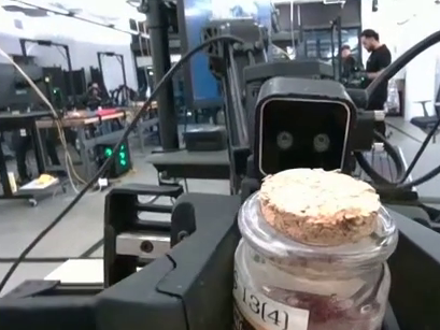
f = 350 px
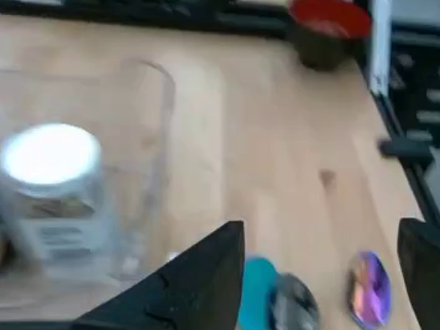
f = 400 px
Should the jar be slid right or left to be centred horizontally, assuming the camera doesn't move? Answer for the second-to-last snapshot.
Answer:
left
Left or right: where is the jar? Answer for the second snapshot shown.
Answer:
left
